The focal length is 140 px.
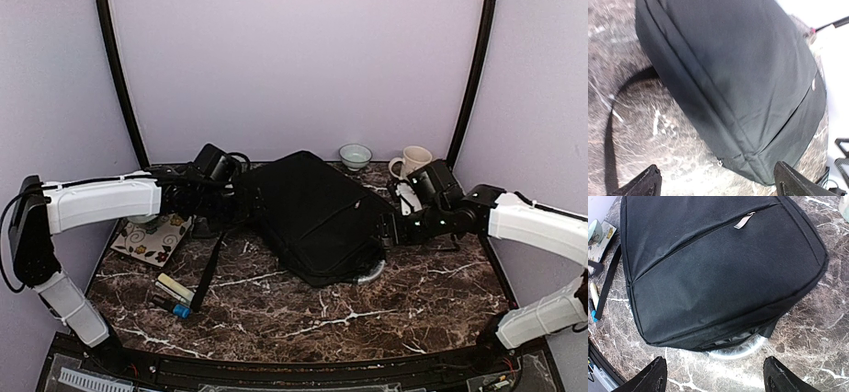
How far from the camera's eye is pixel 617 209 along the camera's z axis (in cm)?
43.5

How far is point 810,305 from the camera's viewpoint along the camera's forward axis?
191mm

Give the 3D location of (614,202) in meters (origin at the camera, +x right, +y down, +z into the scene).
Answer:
(-0.512, -0.466, 0.477)

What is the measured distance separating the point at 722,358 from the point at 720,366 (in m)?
0.015

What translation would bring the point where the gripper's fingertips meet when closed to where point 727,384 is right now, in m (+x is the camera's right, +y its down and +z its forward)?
(0.022, 0.106, 0.117)

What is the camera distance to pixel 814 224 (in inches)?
7.96

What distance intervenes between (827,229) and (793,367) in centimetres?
26.5

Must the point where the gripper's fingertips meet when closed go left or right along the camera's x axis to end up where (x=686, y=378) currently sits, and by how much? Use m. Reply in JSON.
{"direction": "left", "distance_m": 0.054}

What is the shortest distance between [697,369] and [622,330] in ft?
0.734

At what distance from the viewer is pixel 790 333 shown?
0.638 feet

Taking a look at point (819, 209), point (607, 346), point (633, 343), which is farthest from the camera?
point (607, 346)

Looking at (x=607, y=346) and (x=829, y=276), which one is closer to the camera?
(x=829, y=276)

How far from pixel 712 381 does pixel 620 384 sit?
1.000ft

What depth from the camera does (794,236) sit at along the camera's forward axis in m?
0.127

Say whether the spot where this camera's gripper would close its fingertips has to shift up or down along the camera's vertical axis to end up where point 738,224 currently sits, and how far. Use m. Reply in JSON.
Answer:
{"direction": "up", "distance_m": 0.130}

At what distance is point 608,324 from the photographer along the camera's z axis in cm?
32.7

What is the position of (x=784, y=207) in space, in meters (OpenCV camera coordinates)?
(0.084, -0.105, 0.133)

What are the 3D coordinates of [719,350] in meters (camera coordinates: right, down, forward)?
(0.009, 0.094, 0.224)

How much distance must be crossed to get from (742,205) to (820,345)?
0.239m

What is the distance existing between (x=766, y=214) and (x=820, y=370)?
254 millimetres

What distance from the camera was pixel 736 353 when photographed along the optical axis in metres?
0.215

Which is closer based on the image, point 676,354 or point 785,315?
point 785,315

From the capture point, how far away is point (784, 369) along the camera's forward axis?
0.069 meters

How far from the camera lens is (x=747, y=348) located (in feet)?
0.694

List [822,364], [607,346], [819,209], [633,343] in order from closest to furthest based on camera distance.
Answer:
[822,364] → [819,209] → [633,343] → [607,346]

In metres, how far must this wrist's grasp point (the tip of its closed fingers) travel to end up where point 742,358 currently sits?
0.137
